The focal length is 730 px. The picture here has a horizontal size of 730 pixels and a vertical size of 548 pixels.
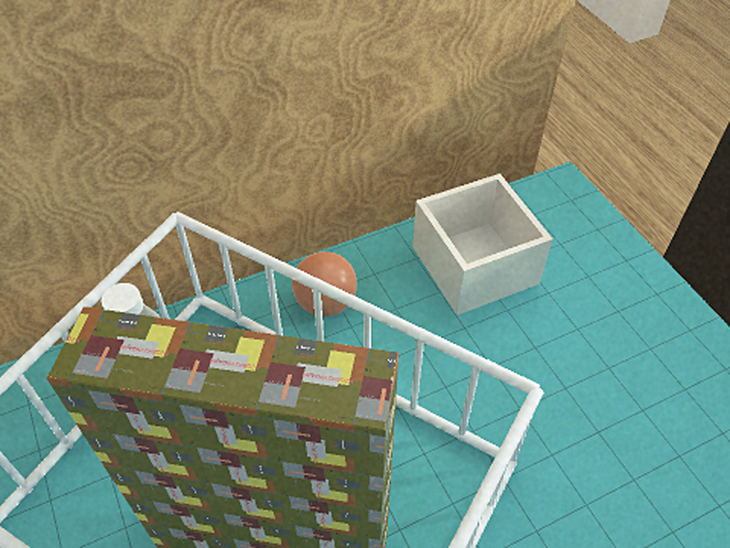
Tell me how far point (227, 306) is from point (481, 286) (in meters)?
0.27

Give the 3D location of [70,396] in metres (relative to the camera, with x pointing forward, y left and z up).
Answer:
(0.403, 0.161, -0.067)

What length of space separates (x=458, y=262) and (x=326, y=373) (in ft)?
1.16

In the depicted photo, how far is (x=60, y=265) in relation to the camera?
0.77 meters

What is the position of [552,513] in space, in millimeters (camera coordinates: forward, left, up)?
(637, -164, -210)

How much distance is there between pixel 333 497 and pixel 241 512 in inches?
3.35

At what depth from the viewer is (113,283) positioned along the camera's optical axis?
2.071ft

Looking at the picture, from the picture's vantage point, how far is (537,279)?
0.79 m

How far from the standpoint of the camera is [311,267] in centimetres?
73.0

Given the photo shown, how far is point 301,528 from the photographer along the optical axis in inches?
19.84

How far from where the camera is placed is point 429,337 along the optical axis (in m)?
0.59

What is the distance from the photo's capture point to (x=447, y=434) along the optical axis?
26.99 inches

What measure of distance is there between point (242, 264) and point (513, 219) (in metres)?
0.33

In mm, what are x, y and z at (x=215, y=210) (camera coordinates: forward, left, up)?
(815, 165, 70)

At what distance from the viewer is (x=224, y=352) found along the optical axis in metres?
0.40

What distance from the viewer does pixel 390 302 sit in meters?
0.78

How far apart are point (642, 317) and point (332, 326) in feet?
1.07
